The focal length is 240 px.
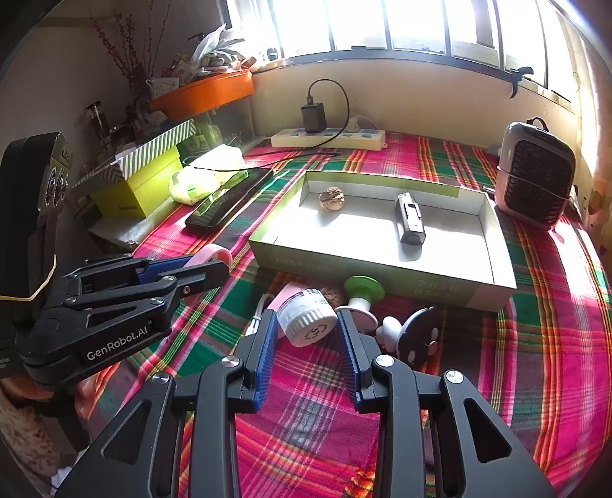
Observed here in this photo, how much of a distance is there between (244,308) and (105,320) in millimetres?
138

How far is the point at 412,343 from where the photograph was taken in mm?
136

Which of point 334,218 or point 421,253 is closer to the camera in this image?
point 421,253

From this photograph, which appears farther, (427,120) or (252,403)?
(427,120)

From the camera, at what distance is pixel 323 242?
250mm

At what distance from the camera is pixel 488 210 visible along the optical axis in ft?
0.673

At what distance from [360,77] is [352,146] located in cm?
20.6

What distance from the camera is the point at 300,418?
133mm

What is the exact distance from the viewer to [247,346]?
0.089m

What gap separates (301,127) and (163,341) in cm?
60.4

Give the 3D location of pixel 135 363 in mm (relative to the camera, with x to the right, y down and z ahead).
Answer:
(-168, 106, 173)

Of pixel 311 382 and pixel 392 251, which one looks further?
pixel 392 251

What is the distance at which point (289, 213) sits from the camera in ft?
0.931

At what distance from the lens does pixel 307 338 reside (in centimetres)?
11.4

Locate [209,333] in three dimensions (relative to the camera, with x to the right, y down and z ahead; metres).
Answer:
(-0.085, 0.069, 0.193)

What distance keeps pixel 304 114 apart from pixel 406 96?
0.249m

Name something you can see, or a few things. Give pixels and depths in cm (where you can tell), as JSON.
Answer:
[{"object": "black-and-white round mount", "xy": [419, 337], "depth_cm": 13.8}, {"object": "small white ribbed-cap bottle", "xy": [307, 321], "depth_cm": 10.6}, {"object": "white cable", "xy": [257, 320]}]

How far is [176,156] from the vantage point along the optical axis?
1.392 feet
